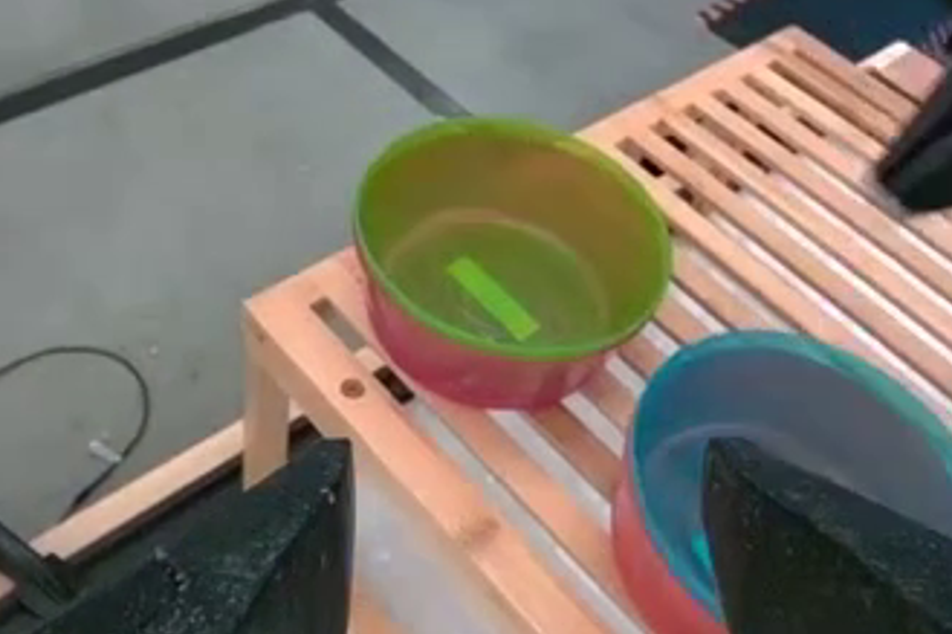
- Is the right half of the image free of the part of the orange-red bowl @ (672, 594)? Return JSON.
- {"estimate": "no"}
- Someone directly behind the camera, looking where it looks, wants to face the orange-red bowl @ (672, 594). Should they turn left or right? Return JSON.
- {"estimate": "right"}
